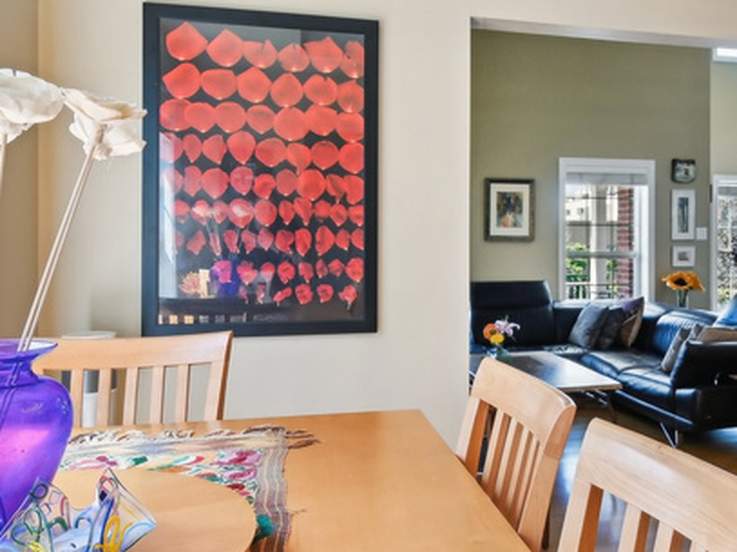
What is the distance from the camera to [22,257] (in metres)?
2.36

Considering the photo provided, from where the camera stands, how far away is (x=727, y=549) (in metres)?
0.72

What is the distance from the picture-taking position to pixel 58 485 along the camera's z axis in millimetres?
1285

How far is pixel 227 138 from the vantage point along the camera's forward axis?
2474 millimetres

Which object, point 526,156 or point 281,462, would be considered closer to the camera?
point 281,462

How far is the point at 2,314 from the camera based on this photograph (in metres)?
2.23

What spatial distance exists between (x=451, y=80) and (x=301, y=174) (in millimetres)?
584

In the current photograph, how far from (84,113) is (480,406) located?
0.86 metres

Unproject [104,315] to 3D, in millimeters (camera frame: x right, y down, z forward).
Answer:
(-758, 106, 2505)

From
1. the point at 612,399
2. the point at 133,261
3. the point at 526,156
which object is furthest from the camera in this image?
the point at 526,156

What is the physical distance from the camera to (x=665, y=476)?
84 cm

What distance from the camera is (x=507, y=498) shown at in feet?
4.25

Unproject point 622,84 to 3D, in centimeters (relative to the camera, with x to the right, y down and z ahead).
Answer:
(247, -187, 718)

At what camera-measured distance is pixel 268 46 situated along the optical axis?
8.07ft

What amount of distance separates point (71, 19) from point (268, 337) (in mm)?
1113

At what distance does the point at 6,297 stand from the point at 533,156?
5.57 metres

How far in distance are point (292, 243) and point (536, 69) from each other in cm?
522

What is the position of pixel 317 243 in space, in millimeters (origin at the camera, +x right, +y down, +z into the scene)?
(-138, -111, 2523)

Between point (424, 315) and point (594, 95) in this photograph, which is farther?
point (594, 95)

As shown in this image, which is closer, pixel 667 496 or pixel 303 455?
pixel 667 496

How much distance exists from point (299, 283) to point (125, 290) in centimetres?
51

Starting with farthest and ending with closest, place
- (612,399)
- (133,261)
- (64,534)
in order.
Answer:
(612,399)
(133,261)
(64,534)

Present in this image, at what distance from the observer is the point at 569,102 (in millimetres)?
7133
